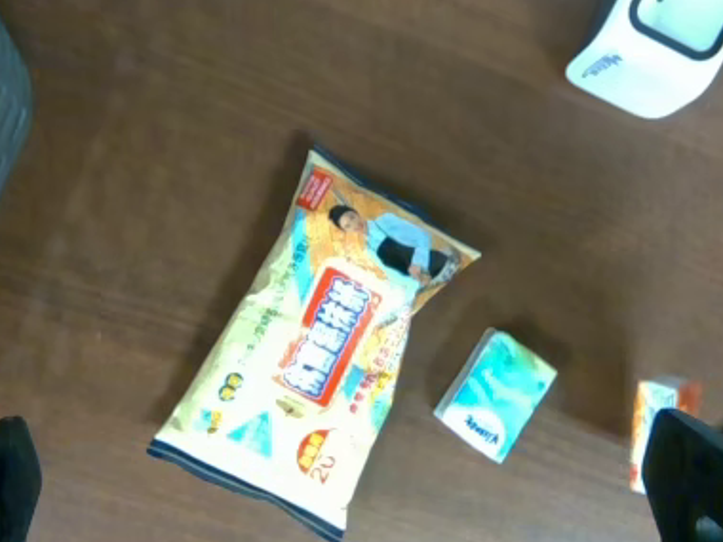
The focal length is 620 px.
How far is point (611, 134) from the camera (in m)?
0.49
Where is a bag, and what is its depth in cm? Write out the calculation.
Pixel: (274, 425)
Edge pixels: (244, 493), (388, 200)
Apparent size = sqrt((388 - 244)^2 + (493 - 200)^2) = 326 px
Real size: about 21.2 cm
Depth = focal length * real size / apparent size = 620 * 21.2 / 326 = 40.3 cm
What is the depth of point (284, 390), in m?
0.40
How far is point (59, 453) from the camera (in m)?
0.40
